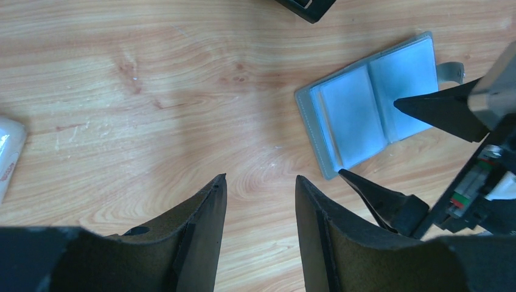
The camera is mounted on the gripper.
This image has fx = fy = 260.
the grey-blue bifold card holder at [355, 123] side-to-side offset = Right: 0.097m
the grey-blue bifold card holder at [355, 123] depth estimate = 0.270m
